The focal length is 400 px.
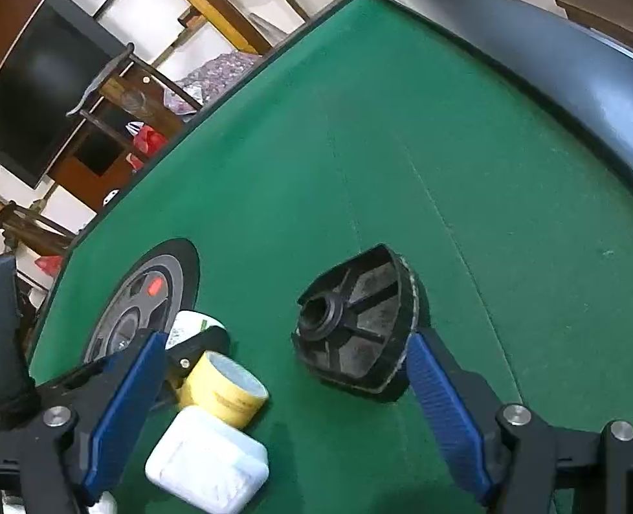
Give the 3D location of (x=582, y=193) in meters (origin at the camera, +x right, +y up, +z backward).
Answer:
(0.117, 0.025, -0.144)

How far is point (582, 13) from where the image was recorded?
22.21 inches

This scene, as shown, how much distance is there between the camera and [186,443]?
143 mm

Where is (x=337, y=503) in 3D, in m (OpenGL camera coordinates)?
(0.010, -0.103, -0.143)

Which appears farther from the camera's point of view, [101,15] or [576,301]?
[101,15]

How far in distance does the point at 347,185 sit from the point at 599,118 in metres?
0.164

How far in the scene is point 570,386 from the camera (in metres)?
0.113

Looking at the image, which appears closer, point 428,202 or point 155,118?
point 428,202

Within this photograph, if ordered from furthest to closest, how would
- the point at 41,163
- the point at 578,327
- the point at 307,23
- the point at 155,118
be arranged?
the point at 41,163 → the point at 155,118 → the point at 307,23 → the point at 578,327

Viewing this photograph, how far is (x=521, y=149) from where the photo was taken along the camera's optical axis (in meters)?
0.179

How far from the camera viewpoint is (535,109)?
7.25 inches

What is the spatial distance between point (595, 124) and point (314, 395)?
186mm

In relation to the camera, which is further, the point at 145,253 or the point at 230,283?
the point at 145,253

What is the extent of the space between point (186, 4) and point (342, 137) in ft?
6.659

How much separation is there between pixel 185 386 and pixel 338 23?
48.0 centimetres

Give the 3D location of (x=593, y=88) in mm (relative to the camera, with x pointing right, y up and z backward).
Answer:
(144, 82, -153)

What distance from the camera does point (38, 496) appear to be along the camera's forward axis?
4.8cm

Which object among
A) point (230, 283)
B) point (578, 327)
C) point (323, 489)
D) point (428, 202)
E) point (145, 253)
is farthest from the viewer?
point (145, 253)

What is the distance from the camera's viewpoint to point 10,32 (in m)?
1.525

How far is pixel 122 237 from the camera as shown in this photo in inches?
21.54

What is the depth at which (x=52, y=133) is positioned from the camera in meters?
1.966

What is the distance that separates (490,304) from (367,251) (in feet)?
0.189

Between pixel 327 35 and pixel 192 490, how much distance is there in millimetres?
510
